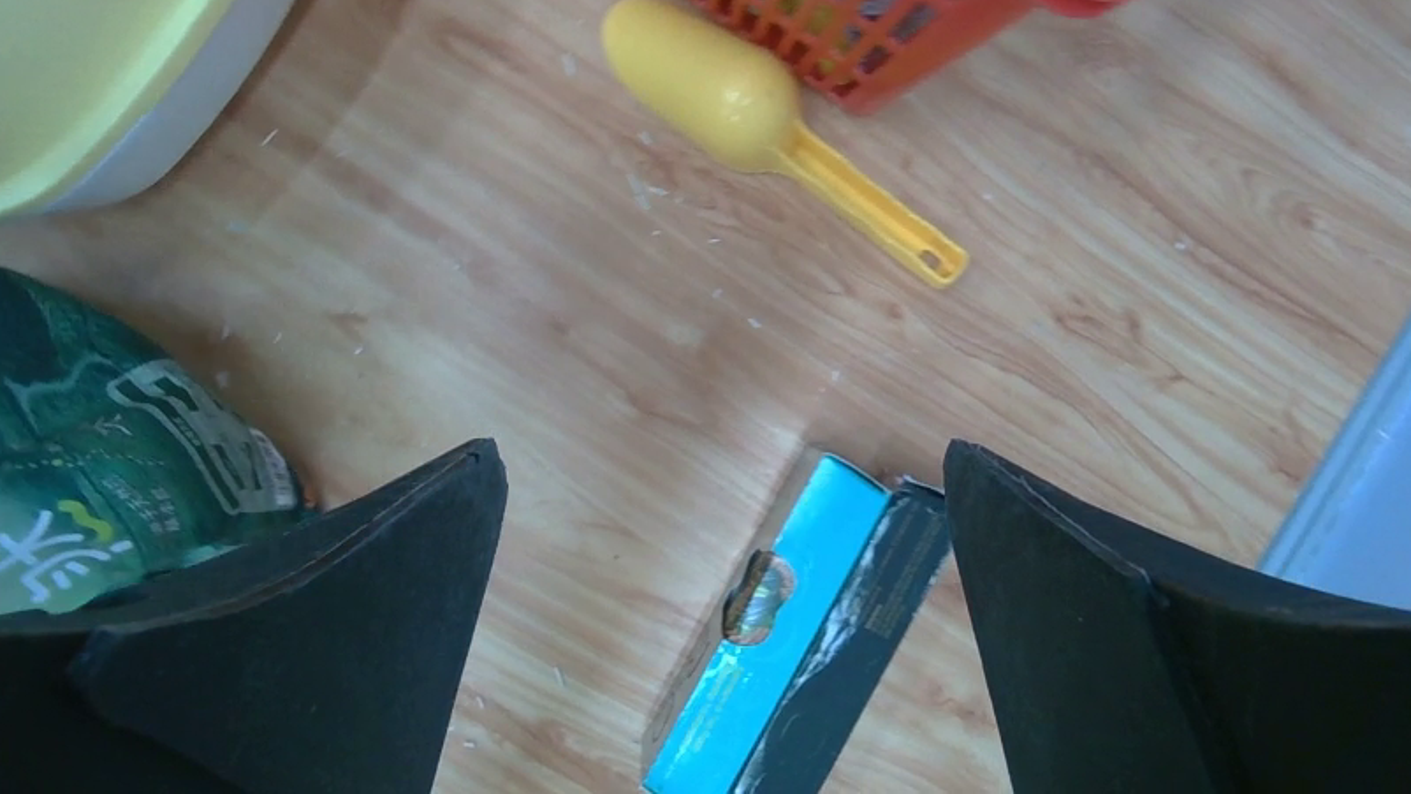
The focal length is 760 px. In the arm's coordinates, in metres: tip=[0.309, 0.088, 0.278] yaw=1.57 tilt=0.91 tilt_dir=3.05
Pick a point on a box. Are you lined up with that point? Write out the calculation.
Box: at (850, 546)
Spot straight below the gripper: (666, 413)
Gap right in the image ≈ 0.088 m
Gap up in the image ≈ -0.064 m
Image right, in the arm's axes = (cos(yaw), sin(yaw)) = (cos(1.57), sin(1.57)) = (0.001, 1.000)
Image up, in the arm's axes = (-sin(yaw), cos(yaw)) = (-1.000, 0.001)
Move = gap right × image right + gap up × image up = 0.088 × (0.001, 1.000) + (-0.064) × (-1.000, 0.001) = (0.064, 0.088) m
New position = tip + move = (0.309, 0.088) + (0.064, 0.088) = (0.373, 0.176) m
Distance to move = √(0.064² + 0.088²) = 0.109 m
Lined up (within 0.02 m)? 0.109 ≥ 0.02, so no
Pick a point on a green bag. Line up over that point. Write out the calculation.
Green bag: at (139, 481)
Spot straight below the gripper: (666, 413)
Gap right in the image ≈ -0.202 m
Gap up in the image ≈ -0.020 m
Image right, in the arm's axes = (cos(yaw), sin(yaw)) = (cos(1.57), sin(1.57)) = (0.001, 1.000)
Image up, in the arm's axes = (-sin(yaw), cos(yaw)) = (-1.000, 0.001)
Move = gap right × image right + gap up × image up = -0.202 × (0.001, 1.000) + (-0.020) × (-1.000, 0.001) = (0.020, -0.202) m
New position = tip + move = (0.309, 0.088) + (0.020, -0.202) = (0.329, -0.114) m
Distance to move = √(0.020² + (-0.202)²) = 0.203 m
Already lined up (within 0.02 m)? 0.203 ≥ 0.02, so no
